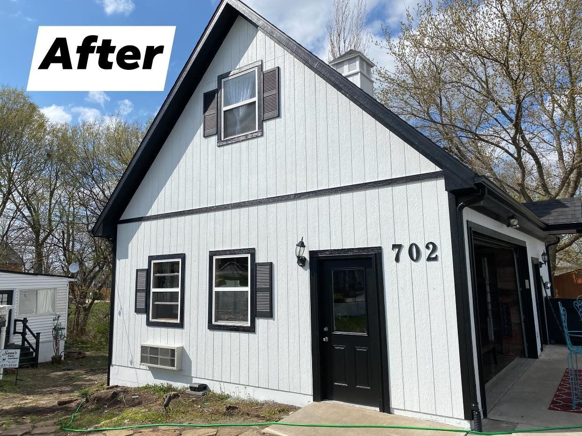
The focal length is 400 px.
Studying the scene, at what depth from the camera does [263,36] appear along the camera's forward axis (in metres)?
7.16

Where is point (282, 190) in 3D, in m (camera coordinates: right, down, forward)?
(-0.14, -0.45, 6.54)

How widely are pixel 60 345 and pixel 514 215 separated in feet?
44.5

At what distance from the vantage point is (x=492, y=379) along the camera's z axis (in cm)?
674

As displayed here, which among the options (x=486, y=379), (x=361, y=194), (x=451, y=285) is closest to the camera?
(x=451, y=285)

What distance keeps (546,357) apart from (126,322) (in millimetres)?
8914

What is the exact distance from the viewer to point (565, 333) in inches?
202

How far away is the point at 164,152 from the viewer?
830 cm

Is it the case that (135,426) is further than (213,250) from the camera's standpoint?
No

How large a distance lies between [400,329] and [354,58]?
4765mm

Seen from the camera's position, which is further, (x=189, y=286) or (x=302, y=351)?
(x=189, y=286)

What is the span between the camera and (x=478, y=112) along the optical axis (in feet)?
49.2

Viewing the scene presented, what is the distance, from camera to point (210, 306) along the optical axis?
7059 mm

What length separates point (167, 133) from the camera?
832 centimetres

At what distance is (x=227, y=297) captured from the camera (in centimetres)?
692

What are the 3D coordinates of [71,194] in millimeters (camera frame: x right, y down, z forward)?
(-8945, -945, 16391)

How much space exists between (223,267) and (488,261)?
20.1 ft

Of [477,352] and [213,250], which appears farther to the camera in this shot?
[213,250]

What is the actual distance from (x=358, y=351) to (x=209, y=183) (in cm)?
401

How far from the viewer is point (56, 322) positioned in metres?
13.6

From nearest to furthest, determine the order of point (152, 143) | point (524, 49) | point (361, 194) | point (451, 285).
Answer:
point (451, 285) → point (361, 194) → point (152, 143) → point (524, 49)

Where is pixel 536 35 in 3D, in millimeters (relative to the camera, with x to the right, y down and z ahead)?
(7056, -5250, 11570)

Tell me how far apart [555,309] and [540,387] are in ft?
15.5
